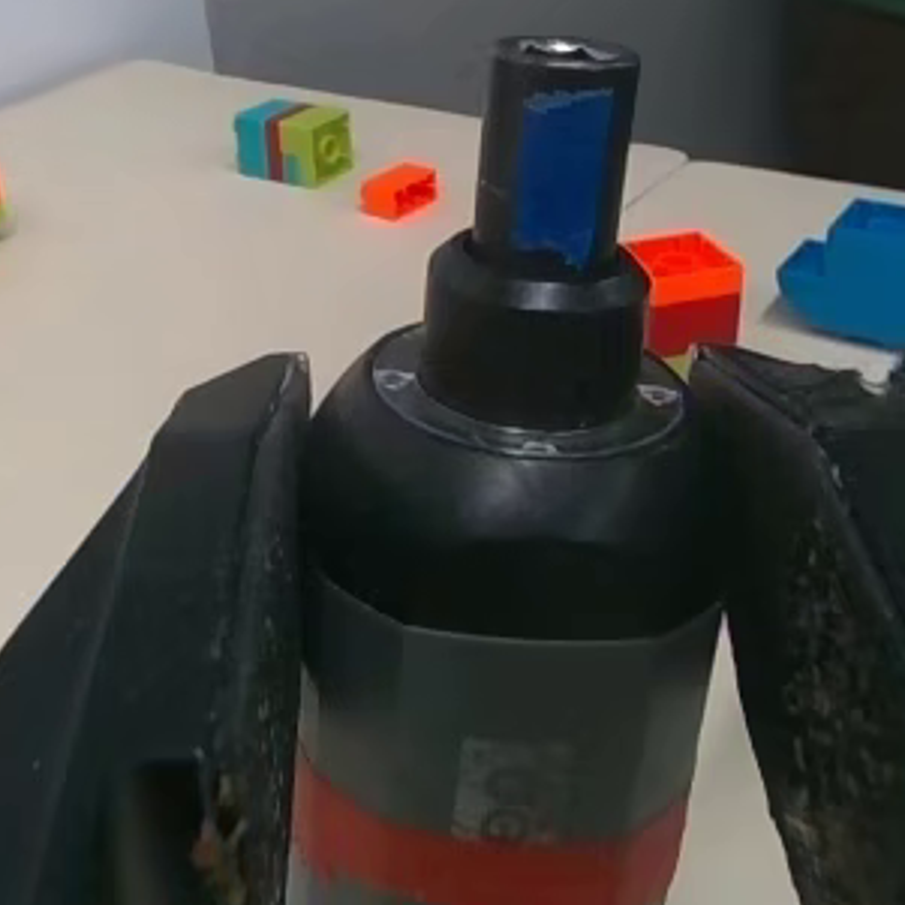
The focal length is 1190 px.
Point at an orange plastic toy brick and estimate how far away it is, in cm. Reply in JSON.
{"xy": [398, 187], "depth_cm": 52.8}
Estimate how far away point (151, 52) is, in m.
0.831
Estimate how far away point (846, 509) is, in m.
0.069
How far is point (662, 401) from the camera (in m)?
0.090
